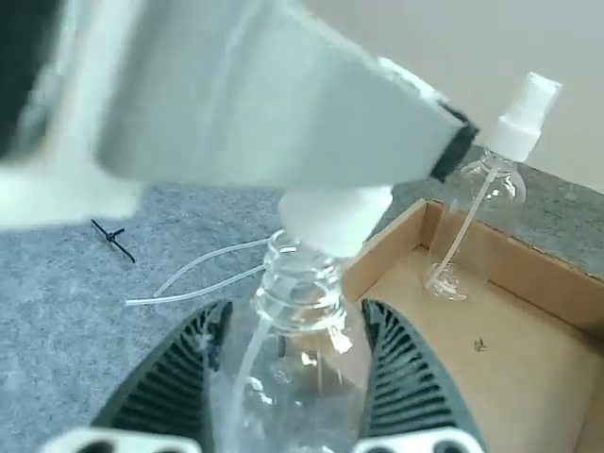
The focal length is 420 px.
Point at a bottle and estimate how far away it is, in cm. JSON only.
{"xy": [462, 255], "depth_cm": 26.5}
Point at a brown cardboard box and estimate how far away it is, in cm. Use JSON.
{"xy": [521, 349], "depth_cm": 26.4}
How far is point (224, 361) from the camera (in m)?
0.103
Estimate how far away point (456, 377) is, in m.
0.246
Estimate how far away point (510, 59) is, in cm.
41.1
